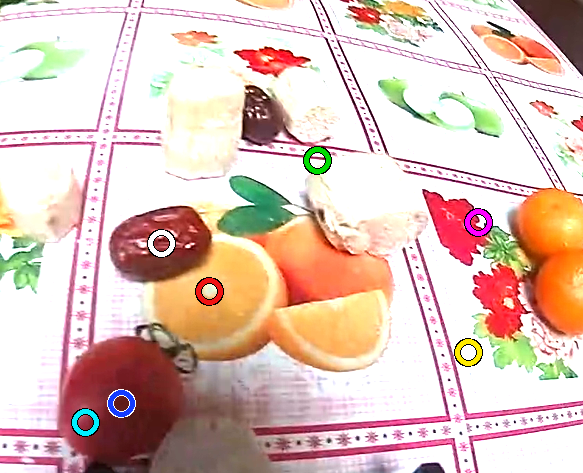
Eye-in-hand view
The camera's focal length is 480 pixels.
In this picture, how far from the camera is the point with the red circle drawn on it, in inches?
Approx. 5.9 inches

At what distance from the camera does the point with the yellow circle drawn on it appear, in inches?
Approx. 6.4 inches

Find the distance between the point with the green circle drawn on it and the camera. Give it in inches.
Approx. 8.1 inches

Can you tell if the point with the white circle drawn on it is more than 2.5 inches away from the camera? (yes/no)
Yes

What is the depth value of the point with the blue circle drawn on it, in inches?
Approx. 3.8 inches

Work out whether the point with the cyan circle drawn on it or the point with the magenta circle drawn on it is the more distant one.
The point with the magenta circle drawn on it

